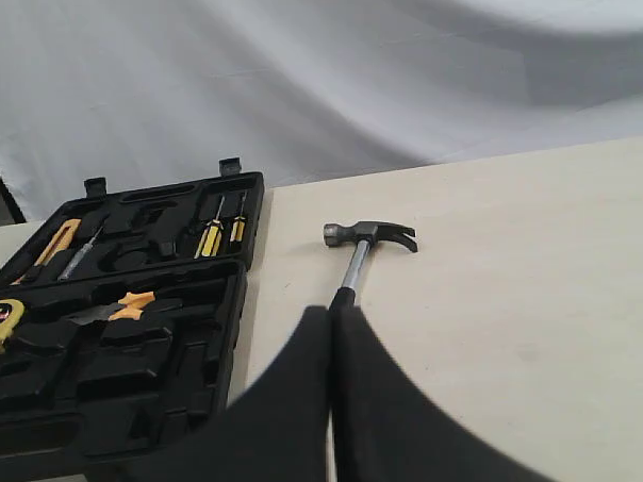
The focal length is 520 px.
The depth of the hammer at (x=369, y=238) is 52.6 cm.
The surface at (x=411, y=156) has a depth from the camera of 78.9 cm.
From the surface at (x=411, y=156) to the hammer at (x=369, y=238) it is 30.4 cm.
